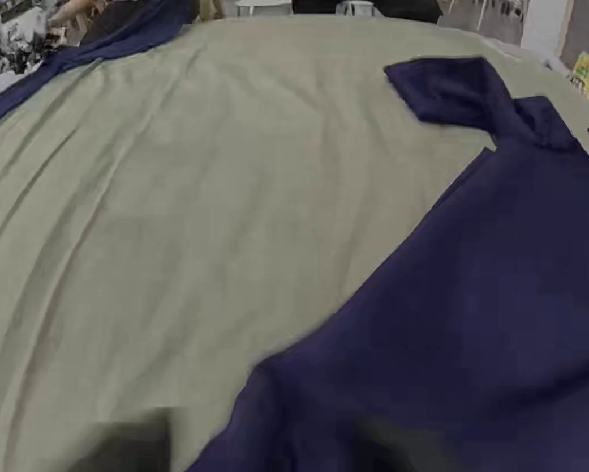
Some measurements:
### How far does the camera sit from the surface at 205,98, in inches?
It's 16.4 inches away.

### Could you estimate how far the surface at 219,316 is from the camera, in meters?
It's 0.205 meters away.

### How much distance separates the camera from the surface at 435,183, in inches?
Its depth is about 11.4 inches.

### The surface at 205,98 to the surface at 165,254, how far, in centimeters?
I get 27.3 centimeters.

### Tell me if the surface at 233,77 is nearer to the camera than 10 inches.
no

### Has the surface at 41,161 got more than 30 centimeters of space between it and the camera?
yes

